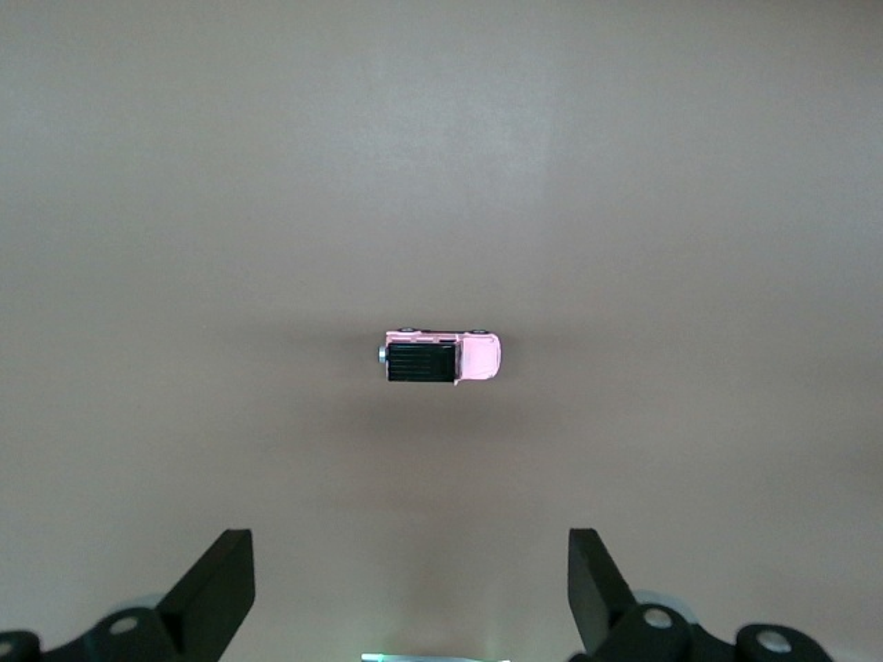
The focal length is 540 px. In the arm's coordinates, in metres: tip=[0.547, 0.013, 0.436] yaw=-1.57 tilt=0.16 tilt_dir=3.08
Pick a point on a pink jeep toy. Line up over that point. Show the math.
Pink jeep toy: pixel (415, 355)
Going straight down, the gripper lands at: (440, 295)
Offset right in the image ~ -0.025 m
Offset up in the image ~ -0.055 m
Image right, in the arm's axes = (cos(yaw), sin(yaw)) = (cos(-1.57), sin(-1.57)) = (0.001, -1.000)
Image up, in the arm's axes = (-sin(yaw), cos(yaw)) = (1.000, 0.001)
Move = offset right * image right + offset up * image up = -0.025 * (0.001, -1.000) + (-0.055) * (1.000, 0.001) = (-0.055, 0.025) m
Goal = tip + move = (0.547, 0.013) + (-0.055, 0.025) = (0.492, 0.038) m
Distance to move = sqrt((-0.055)**2 + 0.025**2) = 0.060 m
Lined up before moving (within 0.02 m)? 0.060 >= 0.02, so no
